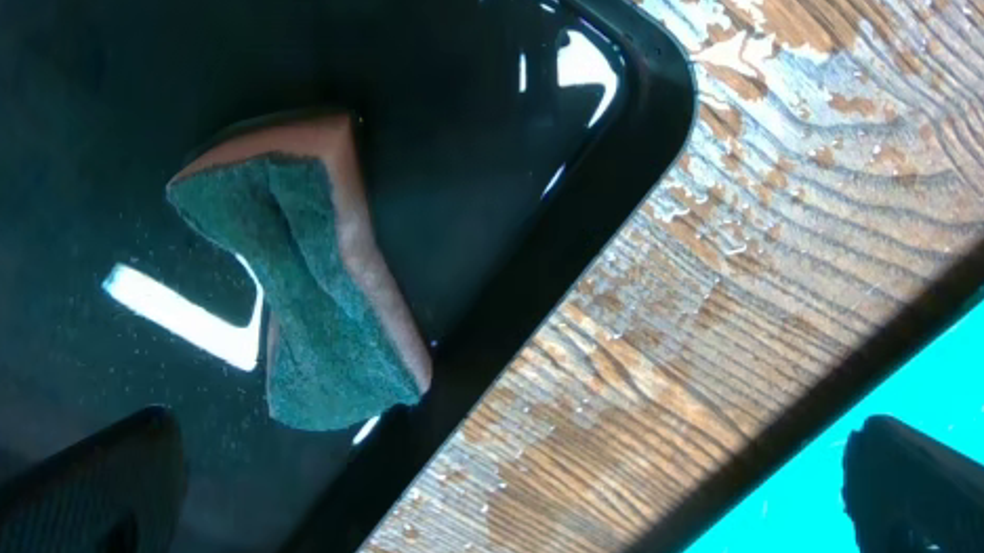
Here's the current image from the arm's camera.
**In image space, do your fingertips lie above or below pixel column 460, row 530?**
above

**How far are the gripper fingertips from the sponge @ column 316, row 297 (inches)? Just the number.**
4.5

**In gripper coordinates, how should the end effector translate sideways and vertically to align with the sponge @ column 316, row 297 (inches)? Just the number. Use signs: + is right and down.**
(-2.2, 1.5)

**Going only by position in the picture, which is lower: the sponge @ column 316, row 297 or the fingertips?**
the fingertips

